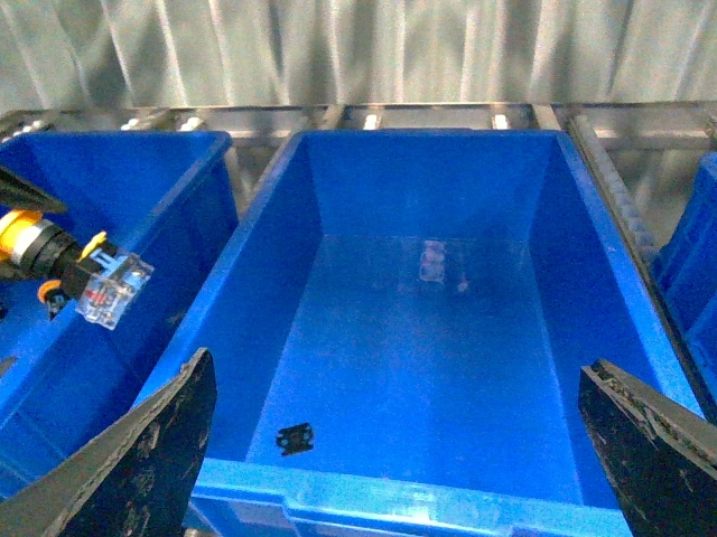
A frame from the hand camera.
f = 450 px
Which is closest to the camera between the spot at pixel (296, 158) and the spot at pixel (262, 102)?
the spot at pixel (296, 158)
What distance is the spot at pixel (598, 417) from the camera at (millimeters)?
about 93 millimeters
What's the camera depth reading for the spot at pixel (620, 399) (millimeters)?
about 85 millimeters
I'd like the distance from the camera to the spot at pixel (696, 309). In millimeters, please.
about 482 millimeters
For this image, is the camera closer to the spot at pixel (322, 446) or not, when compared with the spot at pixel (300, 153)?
yes
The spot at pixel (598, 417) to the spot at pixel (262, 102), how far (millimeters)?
about 1103 millimeters
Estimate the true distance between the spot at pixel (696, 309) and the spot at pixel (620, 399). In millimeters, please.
about 509 millimeters
